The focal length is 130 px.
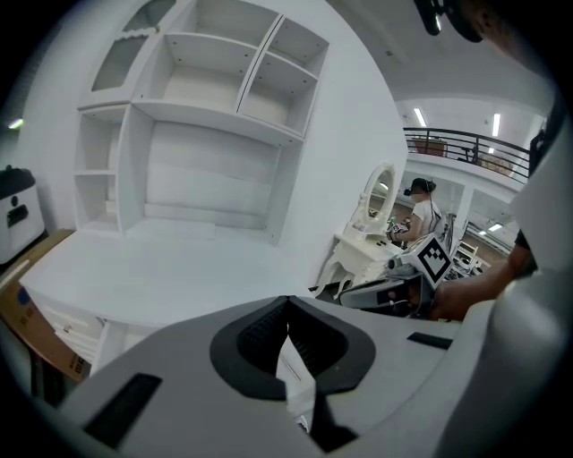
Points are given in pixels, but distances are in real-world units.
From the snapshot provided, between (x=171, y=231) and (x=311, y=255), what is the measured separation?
1037 millimetres

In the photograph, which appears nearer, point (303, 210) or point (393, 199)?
point (303, 210)

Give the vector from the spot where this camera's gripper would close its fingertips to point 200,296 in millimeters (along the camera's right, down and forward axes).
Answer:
(-224, 116, 181)

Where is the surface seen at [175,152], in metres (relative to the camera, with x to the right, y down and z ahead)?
(-0.542, -0.384, 0.502)

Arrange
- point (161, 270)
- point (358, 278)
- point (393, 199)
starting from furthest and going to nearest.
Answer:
1. point (393, 199)
2. point (358, 278)
3. point (161, 270)

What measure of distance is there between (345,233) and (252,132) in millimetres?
1144

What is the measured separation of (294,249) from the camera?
3.513 ft

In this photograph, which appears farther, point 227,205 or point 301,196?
point 301,196

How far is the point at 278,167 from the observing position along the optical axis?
71.5 cm

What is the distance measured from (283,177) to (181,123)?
0.589m

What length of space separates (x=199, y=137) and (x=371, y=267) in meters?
1.366

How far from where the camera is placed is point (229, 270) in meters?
0.421

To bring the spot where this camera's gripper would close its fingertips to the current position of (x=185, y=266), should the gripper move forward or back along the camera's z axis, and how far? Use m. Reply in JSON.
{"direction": "forward", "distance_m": 0.256}

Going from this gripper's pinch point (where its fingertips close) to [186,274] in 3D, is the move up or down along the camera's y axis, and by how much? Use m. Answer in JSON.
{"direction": "down", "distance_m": 0.077}

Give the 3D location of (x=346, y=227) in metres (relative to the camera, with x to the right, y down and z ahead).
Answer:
(0.595, -0.026, 1.262)

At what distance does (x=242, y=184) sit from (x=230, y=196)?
0.300 feet

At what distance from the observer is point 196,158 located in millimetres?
561

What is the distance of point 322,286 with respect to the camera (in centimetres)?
135.6

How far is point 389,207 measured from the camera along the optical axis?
57.95 inches

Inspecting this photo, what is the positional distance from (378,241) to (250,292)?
1.491 meters

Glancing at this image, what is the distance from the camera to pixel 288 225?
0.954m

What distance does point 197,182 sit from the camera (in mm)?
607

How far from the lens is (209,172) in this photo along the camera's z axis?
61.6cm

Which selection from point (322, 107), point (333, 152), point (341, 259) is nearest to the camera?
point (322, 107)

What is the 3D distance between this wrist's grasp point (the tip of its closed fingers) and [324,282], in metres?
1.398

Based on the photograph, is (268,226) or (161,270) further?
(268,226)

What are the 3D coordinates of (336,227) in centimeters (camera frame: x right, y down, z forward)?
(46.6, -2.4, 119.7)
